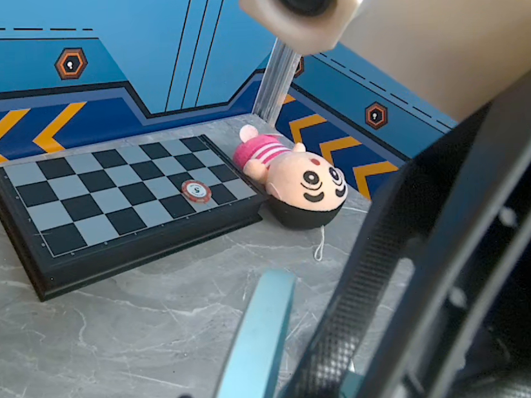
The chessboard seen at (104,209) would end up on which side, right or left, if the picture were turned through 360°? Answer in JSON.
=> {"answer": "left"}
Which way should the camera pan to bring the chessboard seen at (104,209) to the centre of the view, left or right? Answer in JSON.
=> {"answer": "left"}
